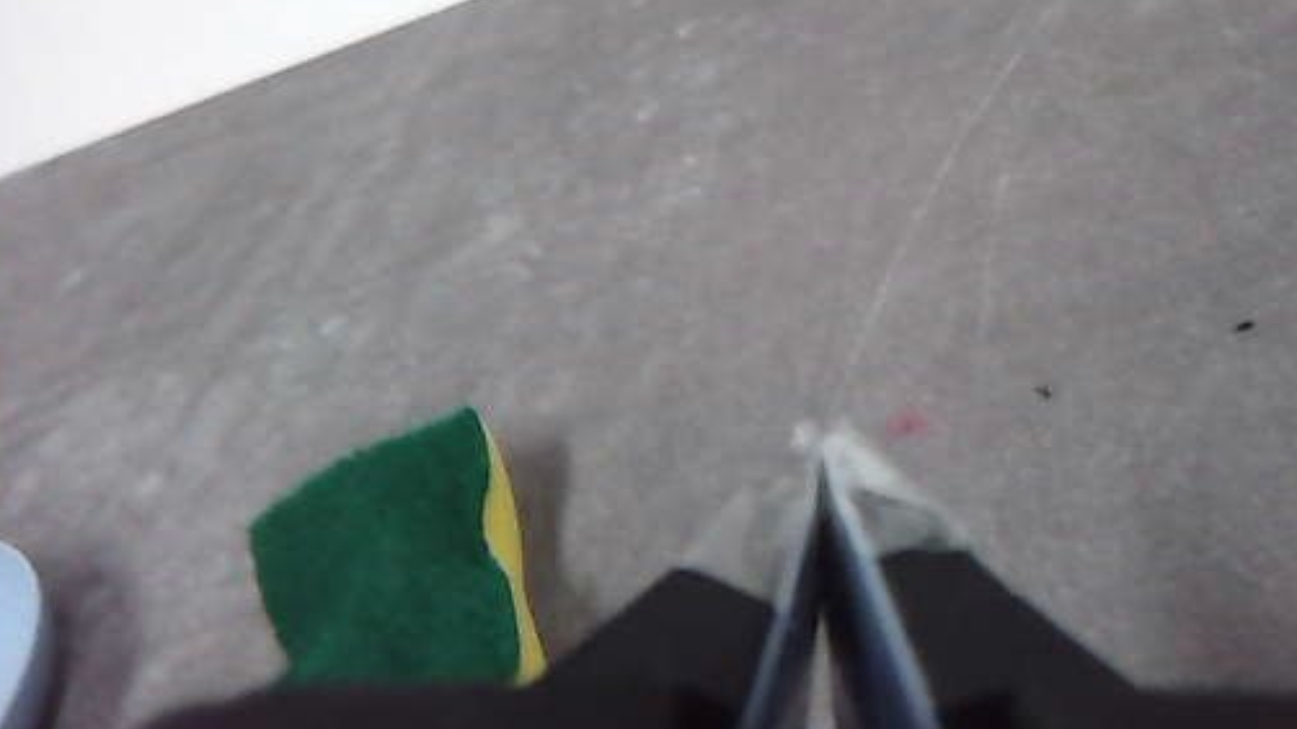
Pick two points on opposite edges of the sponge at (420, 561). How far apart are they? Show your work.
Physical span ≈ 6.5 cm
Endpoints: (261, 595), (522, 540)
Span in pixels = √((522 − 261)² + (595 − 540)²) = 267 px
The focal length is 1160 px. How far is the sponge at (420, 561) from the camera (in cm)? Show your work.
Depth = focal length × physical span / span in pixels = 1160 × 6.5 / 267 = 28.2 cm
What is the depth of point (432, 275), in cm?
46.6
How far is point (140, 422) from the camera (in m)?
0.450
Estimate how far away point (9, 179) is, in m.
0.794
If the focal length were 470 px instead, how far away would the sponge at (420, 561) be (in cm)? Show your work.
Depth = focal length × physical span / span in pixels = 470 × 6.5 / 267 = 11.4 cm
